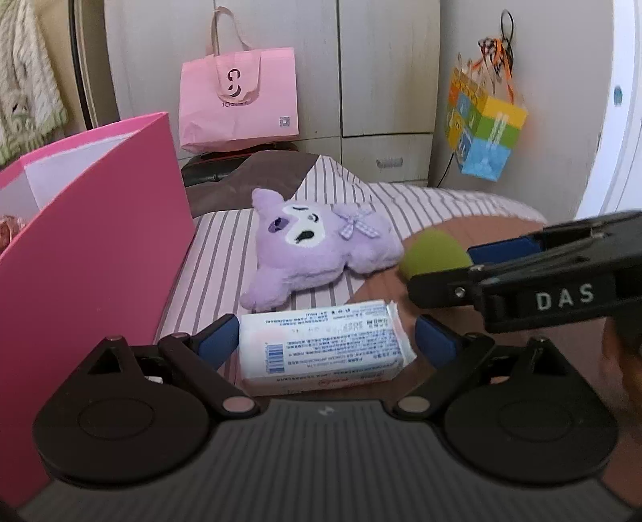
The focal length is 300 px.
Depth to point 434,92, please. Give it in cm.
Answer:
Approx. 86.5 centimetres.
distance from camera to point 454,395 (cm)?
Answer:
Approx. 6.5 centimetres.
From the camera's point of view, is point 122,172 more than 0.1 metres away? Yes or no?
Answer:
Yes.
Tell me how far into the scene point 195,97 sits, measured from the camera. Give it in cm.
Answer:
Approx. 64.9 centimetres.
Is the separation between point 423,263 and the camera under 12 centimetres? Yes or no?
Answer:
No.
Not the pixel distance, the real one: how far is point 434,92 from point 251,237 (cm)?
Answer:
Approx. 91.7 centimetres.
